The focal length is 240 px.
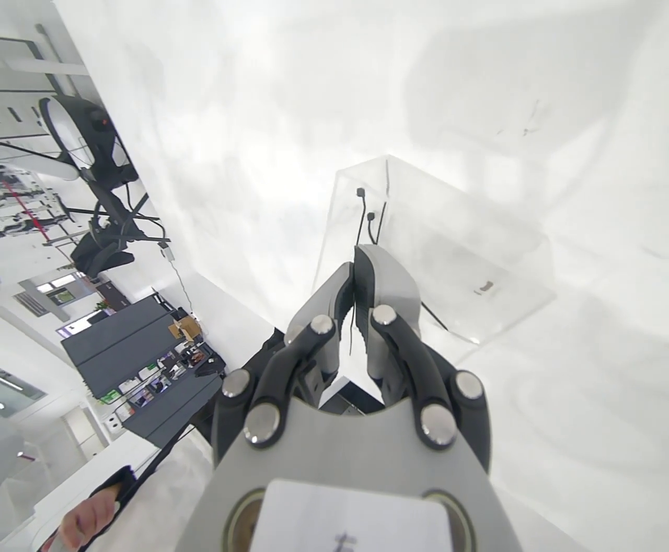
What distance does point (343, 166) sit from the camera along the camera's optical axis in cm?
14.6

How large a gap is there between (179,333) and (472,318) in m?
5.162

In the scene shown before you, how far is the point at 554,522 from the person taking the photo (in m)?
0.192

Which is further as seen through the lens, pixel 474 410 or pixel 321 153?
pixel 321 153

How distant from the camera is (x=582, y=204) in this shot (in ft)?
0.300

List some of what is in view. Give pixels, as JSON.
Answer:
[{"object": "black zip tie", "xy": [360, 195]}, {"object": "clear box", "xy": [460, 245]}]

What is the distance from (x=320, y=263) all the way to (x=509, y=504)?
11.17 inches

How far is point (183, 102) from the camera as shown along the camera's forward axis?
0.209 metres

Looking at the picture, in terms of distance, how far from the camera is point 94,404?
12.492ft

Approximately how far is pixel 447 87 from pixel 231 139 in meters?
0.178

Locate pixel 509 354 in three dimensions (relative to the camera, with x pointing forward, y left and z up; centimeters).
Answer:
(14.2, -9.5, -5.9)

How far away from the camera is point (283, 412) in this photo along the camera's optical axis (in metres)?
0.060

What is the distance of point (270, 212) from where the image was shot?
21.4 cm

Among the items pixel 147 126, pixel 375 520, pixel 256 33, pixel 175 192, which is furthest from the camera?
pixel 175 192

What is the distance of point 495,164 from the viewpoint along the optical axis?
0.331 ft

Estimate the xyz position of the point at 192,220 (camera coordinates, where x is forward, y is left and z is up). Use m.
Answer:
(0.324, 0.227, 0.052)

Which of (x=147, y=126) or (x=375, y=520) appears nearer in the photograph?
(x=375, y=520)

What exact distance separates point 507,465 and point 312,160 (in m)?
0.286
